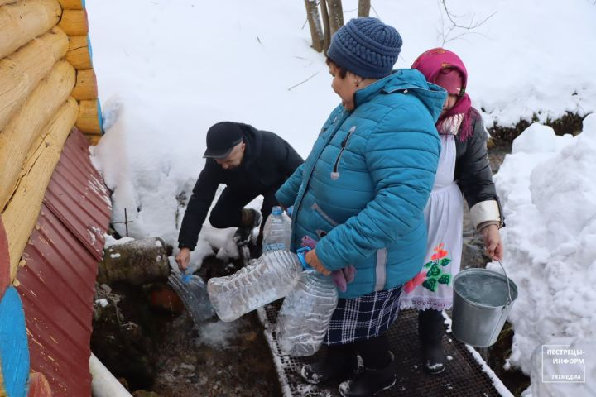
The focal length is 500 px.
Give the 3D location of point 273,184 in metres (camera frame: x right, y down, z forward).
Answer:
(-0.18, -0.10, 3.78)

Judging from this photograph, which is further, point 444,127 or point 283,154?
point 283,154

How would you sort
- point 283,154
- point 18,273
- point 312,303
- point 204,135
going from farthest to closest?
point 204,135 > point 283,154 > point 312,303 > point 18,273

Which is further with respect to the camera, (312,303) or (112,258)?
(112,258)

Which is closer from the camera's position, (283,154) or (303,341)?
(303,341)

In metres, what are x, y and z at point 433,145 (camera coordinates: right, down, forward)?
(0.56, -0.22, 2.07)

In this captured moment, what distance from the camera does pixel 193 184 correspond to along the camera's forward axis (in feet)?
15.1

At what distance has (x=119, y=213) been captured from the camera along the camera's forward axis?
425 centimetres

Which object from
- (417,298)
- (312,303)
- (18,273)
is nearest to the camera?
(18,273)

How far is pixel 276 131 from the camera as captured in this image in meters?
5.71

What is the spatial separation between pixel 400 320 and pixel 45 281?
2.49 meters

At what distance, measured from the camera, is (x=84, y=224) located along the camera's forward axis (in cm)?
297

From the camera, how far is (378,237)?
6.82 ft

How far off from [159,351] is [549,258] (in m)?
3.27

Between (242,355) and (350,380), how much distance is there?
109cm

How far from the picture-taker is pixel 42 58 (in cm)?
302

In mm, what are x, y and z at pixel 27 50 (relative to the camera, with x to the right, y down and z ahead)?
(-1519, -835, 2814)

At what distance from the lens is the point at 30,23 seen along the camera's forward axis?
2805mm

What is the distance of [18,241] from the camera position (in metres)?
2.10

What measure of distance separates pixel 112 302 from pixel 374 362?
6.41 feet

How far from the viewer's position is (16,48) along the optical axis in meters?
2.55

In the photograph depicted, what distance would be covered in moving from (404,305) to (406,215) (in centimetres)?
116

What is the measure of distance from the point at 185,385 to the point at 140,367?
35cm
